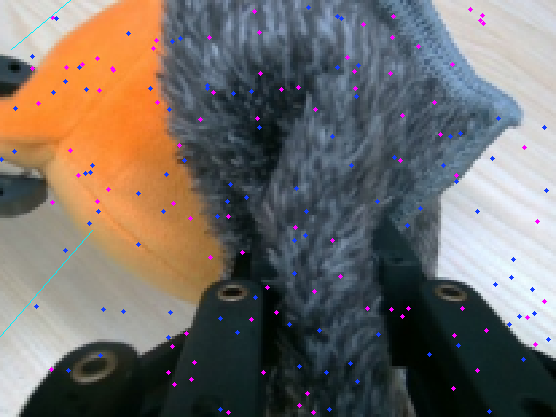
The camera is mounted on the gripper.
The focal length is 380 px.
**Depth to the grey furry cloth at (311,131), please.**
Approx. 72 mm.

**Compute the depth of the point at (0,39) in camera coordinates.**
Approx. 242 mm.

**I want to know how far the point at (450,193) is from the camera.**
Approx. 206 mm.

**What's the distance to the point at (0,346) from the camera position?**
Approx. 176 mm.

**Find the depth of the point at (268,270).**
Approx. 77 mm.

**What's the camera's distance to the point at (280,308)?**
Approx. 73 mm.

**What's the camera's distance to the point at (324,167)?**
Approx. 71 mm.

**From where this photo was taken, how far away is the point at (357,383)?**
Approx. 67 mm.

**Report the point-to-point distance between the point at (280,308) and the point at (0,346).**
Approx. 170 mm.

